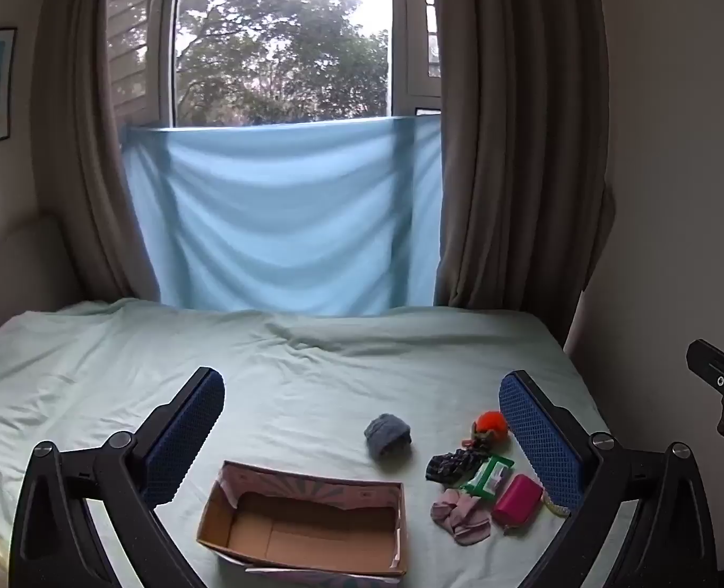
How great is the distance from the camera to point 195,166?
39.40 inches

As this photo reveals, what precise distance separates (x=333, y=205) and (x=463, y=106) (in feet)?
1.73

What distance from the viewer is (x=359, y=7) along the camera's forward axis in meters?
0.79

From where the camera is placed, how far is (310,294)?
1195 mm

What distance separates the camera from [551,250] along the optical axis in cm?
94.5

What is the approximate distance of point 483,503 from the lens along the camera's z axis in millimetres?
483

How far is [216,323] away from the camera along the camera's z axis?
39.97 inches

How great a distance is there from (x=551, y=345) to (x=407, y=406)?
1.609 ft

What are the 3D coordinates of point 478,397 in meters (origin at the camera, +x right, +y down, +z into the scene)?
(0.291, 0.261, 0.756)

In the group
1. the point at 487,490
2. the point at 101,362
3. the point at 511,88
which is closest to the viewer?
the point at 487,490

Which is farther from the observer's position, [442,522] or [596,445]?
[442,522]

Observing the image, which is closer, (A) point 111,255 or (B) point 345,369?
(B) point 345,369

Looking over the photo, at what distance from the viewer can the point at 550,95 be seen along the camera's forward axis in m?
0.70

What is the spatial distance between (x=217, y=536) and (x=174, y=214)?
110.0 cm

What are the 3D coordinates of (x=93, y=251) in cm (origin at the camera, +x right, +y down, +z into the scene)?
(-107.7, -15.8, 97.6)

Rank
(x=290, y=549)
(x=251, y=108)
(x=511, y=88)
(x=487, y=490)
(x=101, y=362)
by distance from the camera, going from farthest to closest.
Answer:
(x=251, y=108) → (x=101, y=362) → (x=511, y=88) → (x=487, y=490) → (x=290, y=549)

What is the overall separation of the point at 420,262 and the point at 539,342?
1.609 feet

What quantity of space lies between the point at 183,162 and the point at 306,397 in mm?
925

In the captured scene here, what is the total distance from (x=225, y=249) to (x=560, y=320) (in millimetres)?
1252

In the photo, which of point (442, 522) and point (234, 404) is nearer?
point (442, 522)

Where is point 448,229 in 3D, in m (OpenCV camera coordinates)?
(0.250, -0.186, 0.913)

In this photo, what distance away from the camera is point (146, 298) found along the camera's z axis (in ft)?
3.73

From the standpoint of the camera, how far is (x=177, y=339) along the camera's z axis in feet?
3.10
